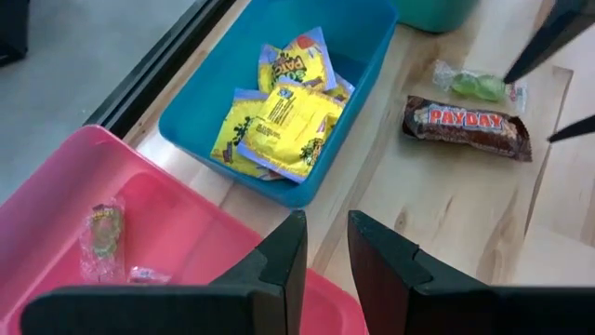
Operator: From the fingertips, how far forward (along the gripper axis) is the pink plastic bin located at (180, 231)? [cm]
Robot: Approx. 12.7 cm.
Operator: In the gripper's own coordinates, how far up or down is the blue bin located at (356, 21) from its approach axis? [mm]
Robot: Up 89 mm.
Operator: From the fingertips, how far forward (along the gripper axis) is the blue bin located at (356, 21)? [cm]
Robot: Approx. 20.2 cm.
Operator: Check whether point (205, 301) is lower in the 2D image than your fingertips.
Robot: Yes.
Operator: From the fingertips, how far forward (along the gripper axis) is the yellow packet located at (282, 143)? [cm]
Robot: Approx. 14.7 cm.
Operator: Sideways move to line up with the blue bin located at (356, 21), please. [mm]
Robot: Right 40 mm.
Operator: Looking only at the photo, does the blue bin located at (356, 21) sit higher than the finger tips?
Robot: Yes.
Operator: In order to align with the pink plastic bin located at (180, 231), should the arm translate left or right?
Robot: Left.
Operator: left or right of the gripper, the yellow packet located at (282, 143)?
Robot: Left.
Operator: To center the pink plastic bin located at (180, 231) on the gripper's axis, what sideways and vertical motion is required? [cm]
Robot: Left 11.3 cm; down 8.1 cm.
